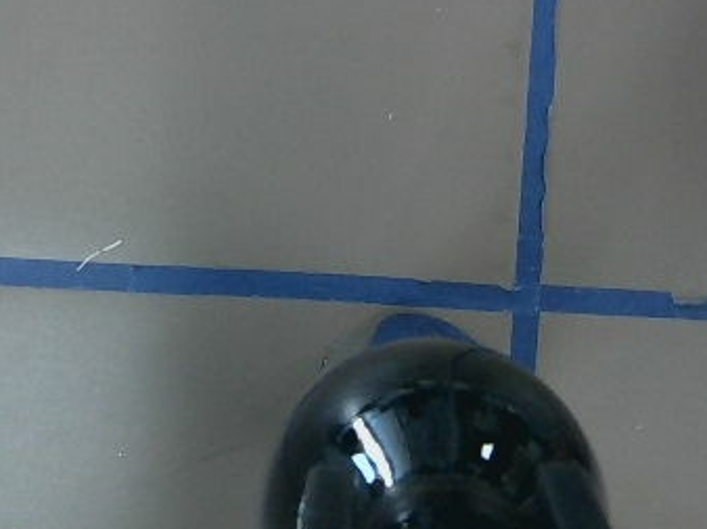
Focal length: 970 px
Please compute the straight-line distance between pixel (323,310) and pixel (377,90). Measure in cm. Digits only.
8.3
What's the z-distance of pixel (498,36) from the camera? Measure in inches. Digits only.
13.8
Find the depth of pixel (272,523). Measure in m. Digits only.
0.210
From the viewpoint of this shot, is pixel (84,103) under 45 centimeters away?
Yep.
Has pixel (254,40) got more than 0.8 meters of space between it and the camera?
Nope.
